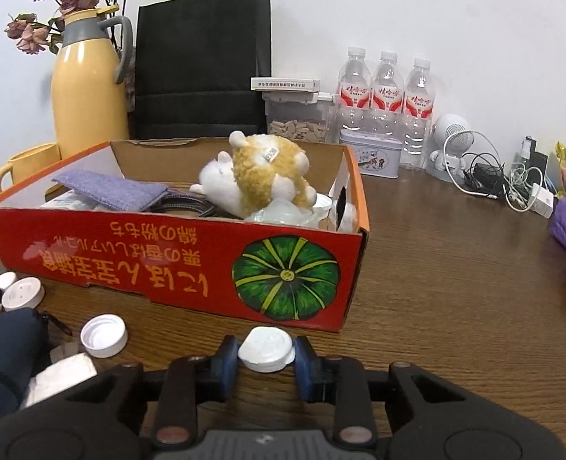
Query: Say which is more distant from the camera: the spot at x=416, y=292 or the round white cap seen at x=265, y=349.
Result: the spot at x=416, y=292
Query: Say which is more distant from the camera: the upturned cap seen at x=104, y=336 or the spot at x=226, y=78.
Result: the spot at x=226, y=78
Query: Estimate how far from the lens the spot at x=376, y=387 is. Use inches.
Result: 3.4 inches
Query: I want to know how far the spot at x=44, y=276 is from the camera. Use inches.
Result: 8.2 inches
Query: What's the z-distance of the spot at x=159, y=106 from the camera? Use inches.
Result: 20.8 inches
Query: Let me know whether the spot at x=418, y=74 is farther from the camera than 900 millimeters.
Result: no
